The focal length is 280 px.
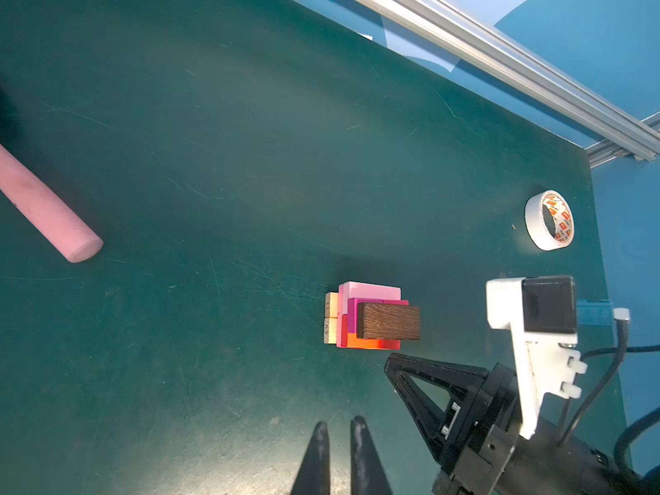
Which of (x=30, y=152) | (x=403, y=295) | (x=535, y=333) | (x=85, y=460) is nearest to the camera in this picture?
(x=535, y=333)

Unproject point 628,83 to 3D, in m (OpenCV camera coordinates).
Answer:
(0.474, -0.242, 0.443)

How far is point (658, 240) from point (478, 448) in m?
0.609

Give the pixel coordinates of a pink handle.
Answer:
[25, 189]

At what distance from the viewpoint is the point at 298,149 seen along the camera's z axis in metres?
0.326

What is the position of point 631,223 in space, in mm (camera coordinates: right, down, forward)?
(581, -44, 518)

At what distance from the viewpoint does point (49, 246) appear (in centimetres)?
22.4

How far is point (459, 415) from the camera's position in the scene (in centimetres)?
18.1

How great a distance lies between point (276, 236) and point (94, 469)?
0.223m

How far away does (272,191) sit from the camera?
0.303 m

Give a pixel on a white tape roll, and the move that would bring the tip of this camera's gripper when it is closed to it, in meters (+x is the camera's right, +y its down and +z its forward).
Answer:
(548, 221), offset (0.379, -0.099, 0.384)

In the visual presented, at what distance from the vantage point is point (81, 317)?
221 millimetres

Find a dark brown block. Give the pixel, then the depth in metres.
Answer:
[389,321], 0.240 metres

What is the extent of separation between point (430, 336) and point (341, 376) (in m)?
0.129

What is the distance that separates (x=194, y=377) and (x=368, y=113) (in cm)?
34.6

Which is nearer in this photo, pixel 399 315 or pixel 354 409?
pixel 399 315

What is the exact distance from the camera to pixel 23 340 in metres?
0.206

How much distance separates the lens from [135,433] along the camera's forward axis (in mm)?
216

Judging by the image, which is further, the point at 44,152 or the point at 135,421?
the point at 44,152

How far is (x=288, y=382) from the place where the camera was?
0.266 meters
